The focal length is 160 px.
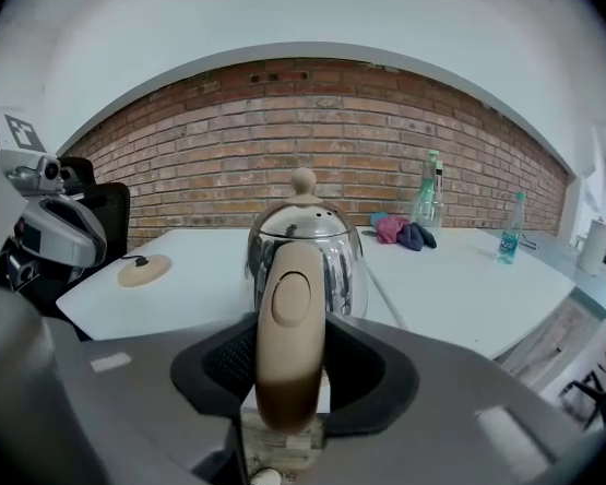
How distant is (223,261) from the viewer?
1.444ft

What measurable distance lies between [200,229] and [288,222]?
73.2 centimetres

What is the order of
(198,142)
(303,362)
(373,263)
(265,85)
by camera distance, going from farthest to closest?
(198,142) → (265,85) → (373,263) → (303,362)

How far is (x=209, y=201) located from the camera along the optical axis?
2.166 ft

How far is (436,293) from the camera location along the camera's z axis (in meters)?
0.30

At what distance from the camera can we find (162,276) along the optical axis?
35.0 centimetres

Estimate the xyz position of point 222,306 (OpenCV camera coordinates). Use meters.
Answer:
(-0.151, 0.123, 0.287)

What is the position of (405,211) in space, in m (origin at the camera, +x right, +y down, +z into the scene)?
(0.462, -0.134, 0.673)

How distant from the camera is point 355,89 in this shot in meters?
0.49

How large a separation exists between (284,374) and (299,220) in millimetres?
102

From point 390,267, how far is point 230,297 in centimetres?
37.8

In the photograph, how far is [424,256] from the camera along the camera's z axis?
435mm

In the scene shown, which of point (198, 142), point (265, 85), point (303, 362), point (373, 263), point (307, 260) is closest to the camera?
point (303, 362)

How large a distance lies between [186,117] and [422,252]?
3.471 ft

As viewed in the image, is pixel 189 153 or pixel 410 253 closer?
pixel 410 253

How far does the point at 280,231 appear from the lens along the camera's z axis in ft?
0.43

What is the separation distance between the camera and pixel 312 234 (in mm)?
125

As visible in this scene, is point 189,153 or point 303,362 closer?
point 303,362

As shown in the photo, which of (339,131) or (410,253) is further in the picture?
(339,131)

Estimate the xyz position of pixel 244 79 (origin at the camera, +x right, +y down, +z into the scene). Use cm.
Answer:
(-23.6, -65.8, 46.9)

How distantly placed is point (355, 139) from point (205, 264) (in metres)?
0.69

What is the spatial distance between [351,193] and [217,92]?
0.71m

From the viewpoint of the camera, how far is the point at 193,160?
59.2cm
